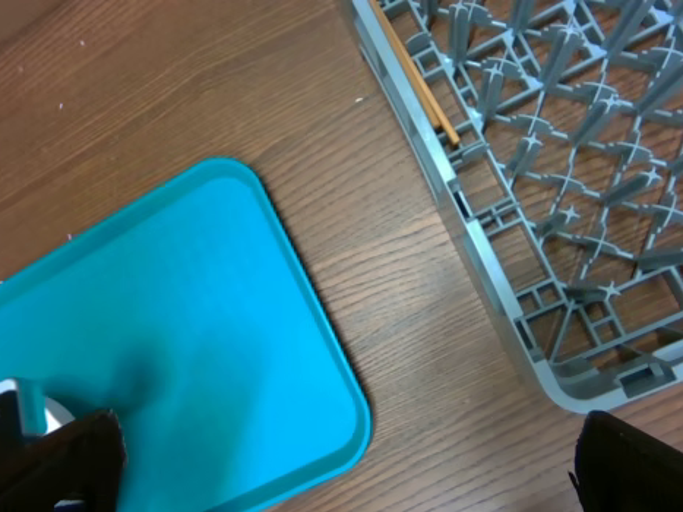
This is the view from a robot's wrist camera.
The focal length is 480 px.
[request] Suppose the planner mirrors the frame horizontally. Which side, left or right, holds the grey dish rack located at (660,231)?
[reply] left
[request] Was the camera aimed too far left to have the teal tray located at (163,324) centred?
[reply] no
